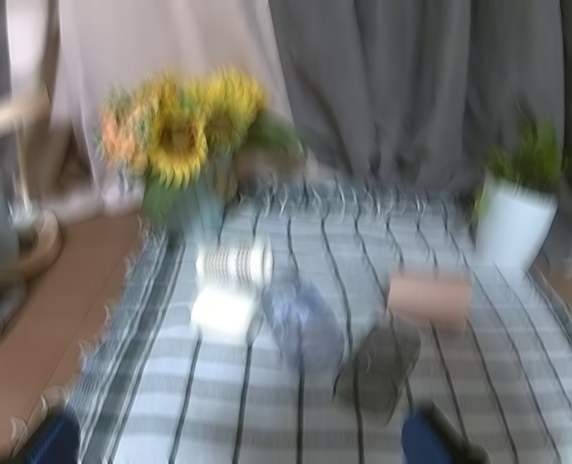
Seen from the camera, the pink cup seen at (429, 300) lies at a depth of 18 inches.
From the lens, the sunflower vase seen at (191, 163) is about 20 inches away.
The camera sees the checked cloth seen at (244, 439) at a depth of 13 inches.
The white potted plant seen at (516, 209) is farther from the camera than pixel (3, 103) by 5 inches.
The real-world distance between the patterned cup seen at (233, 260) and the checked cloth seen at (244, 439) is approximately 9 inches.
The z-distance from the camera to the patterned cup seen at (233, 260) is 20 inches.
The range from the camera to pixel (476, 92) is 27 inches.
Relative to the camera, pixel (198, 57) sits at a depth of 25 inches.
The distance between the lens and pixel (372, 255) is 25 inches.
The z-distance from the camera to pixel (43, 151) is 28 inches.
